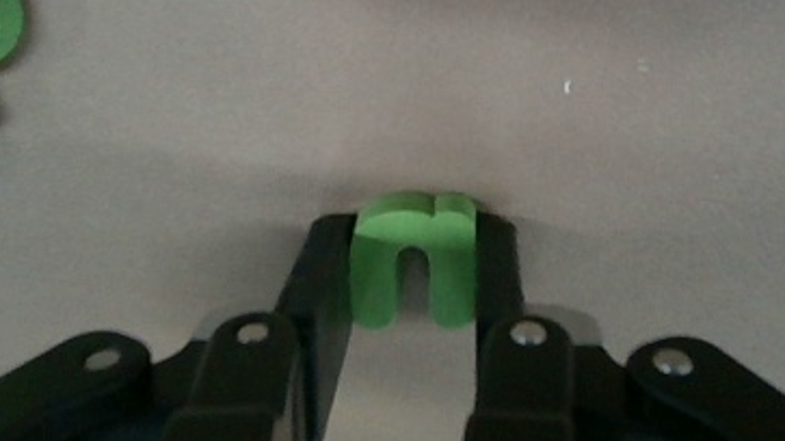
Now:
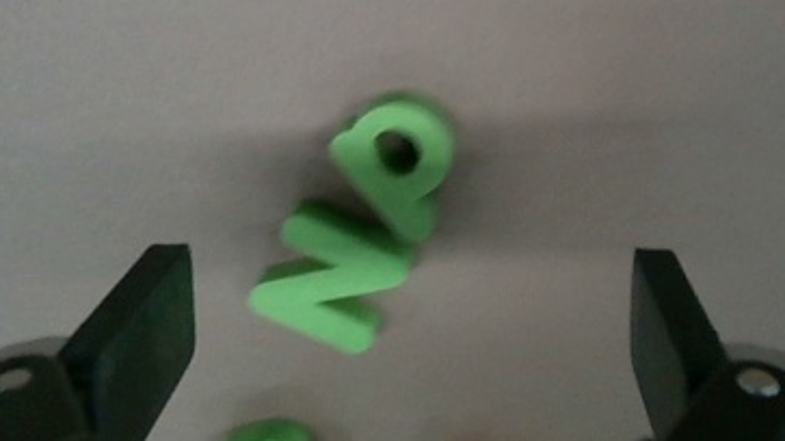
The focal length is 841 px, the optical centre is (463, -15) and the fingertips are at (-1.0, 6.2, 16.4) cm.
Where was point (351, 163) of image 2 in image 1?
out of view
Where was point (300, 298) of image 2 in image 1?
out of view
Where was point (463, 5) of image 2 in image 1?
out of view
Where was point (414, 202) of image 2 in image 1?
out of view
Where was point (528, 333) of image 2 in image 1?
[96, 294]
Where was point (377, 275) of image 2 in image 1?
out of view
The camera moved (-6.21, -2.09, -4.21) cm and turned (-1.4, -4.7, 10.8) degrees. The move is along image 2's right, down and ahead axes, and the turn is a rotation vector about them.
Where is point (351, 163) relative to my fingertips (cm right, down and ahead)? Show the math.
Same point in image 1: out of view, so can't triangulate
Estimated depth: about 19.2 cm
Right of the camera = (x - centre x) * depth / focal length = (351 - 463) * 19.2 / 841 = -2.6 cm
Down from the camera = (y - centre y) * depth / focal length = (163 - (-15)) * 19.2 / 841 = 4.1 cm
Offset = (right, down, depth) - fingertips = (-2.6, 4.1, 19.2) - (-1.0, 6.2, 16.4) = (-1.6, -2.1, 2.8) cm
Is that point where the fingertips would close? no
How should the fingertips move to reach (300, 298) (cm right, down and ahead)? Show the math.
Same point in image 1: out of view, so can't triangulate
Estimated depth: about 20.2 cm
Right of the camera = (x - centre x) * depth / focal length = (300 - 463) * 20.2 / 841 = -3.9 cm
Down from the camera = (y - centre y) * depth / focal length = (298 - (-15)) * 20.2 / 841 = 7.5 cm
Offset = (right, down, depth) - fingertips = (-3.9, 7.5, 20.2) - (-1.0, 6.2, 16.4) = (-2.9, 1.3, 3.8) cm
Is that point where the fingertips would close? no
